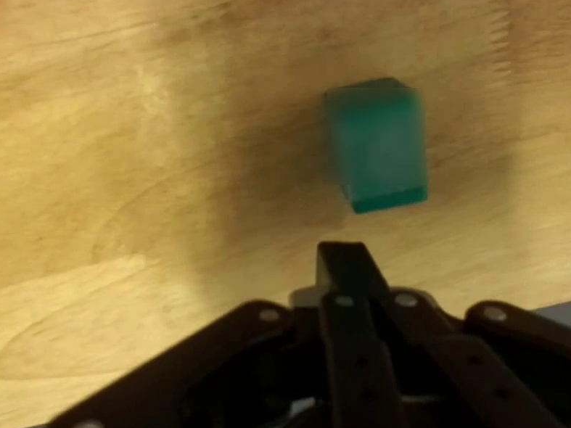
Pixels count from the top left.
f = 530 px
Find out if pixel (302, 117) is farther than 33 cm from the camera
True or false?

False.

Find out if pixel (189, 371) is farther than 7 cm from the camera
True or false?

True.

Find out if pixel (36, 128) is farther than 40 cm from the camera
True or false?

False.

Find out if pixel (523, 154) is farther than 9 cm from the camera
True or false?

True.

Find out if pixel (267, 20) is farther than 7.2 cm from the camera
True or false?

True.

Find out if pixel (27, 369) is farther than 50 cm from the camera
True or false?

False.

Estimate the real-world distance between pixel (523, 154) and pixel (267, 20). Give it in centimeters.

10.3 cm.

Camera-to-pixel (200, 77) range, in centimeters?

18.1 cm.

